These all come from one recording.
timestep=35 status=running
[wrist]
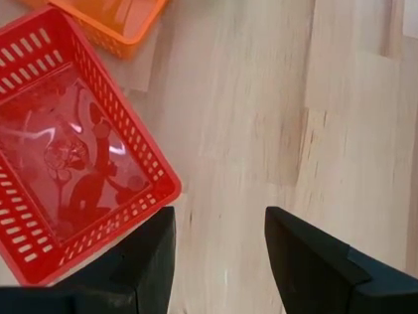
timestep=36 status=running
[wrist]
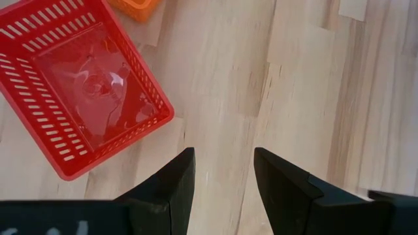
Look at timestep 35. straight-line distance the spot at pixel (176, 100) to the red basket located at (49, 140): 10.4 cm.
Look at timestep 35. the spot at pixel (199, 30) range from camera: 28.0 cm.
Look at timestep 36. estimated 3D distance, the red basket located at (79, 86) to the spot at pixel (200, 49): 14.1 cm.
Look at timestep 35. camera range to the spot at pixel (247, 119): 27.7 cm.
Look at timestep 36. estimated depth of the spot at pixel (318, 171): 27.7 cm.
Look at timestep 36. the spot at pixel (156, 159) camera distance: 24.2 cm.
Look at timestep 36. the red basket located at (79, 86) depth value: 22.9 cm.
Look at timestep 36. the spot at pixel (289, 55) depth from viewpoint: 27.5 cm.
